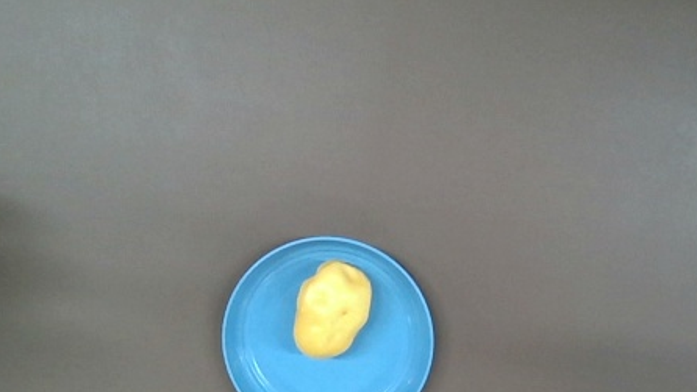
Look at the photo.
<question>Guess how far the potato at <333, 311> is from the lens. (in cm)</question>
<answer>53.3</answer>
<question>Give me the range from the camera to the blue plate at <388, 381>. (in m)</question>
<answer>0.594</answer>
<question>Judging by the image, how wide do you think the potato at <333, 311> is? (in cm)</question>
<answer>6.5</answer>
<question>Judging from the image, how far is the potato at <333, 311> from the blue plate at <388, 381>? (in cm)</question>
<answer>10.7</answer>
